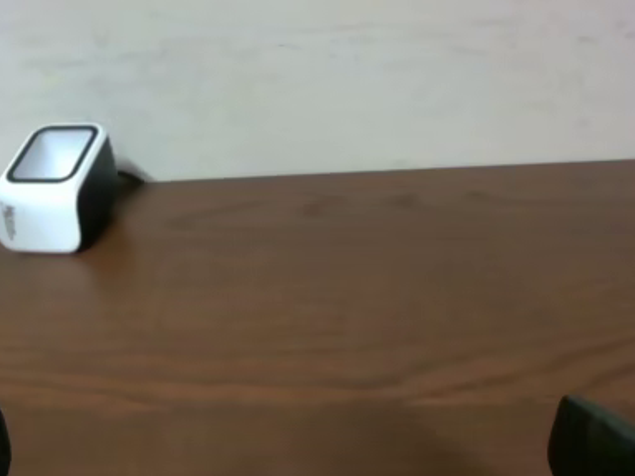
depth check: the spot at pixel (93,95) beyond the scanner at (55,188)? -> Yes
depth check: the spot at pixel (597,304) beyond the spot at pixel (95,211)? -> No
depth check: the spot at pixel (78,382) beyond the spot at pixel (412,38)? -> No
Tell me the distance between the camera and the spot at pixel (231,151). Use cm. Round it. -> 60 centimeters
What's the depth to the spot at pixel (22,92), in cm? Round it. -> 56 centimeters
